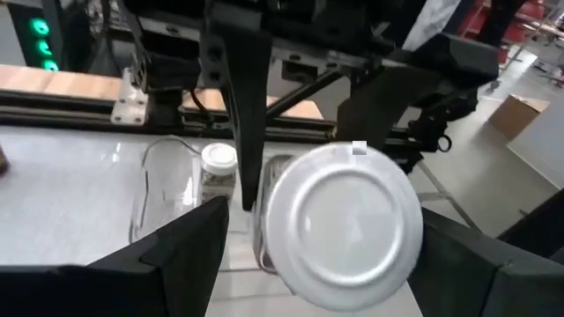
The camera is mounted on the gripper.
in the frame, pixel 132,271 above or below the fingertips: below
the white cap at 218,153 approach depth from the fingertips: 23 cm
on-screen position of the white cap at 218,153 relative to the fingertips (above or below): above
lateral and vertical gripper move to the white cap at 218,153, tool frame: 9 cm left and 5 cm down
